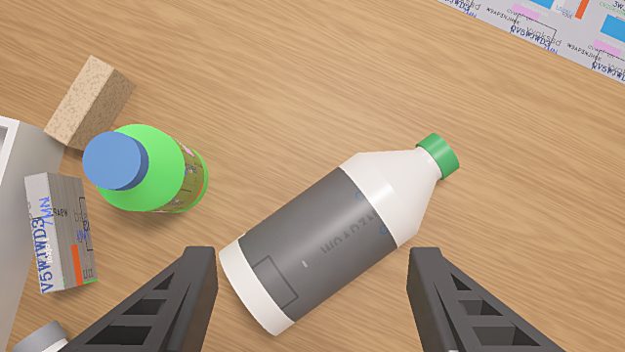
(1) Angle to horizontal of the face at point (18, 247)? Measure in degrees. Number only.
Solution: 90
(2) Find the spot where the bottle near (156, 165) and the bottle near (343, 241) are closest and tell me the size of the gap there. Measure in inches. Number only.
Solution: 1.6
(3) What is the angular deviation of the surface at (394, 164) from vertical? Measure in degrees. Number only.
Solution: 47
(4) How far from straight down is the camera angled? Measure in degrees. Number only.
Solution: 5
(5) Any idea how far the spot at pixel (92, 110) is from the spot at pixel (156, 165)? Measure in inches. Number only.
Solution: 3.7
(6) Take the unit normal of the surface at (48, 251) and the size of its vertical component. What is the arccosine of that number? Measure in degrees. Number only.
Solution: 0
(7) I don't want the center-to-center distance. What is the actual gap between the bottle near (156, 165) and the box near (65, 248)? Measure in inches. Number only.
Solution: 1.6
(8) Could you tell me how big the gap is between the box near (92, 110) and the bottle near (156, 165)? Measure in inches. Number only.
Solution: 1.4
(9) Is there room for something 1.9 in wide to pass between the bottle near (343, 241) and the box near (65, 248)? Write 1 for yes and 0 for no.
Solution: 1
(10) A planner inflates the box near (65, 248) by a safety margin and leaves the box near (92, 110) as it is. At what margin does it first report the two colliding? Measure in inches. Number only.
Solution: 0.8
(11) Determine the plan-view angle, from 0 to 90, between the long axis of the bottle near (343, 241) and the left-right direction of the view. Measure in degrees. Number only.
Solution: 36
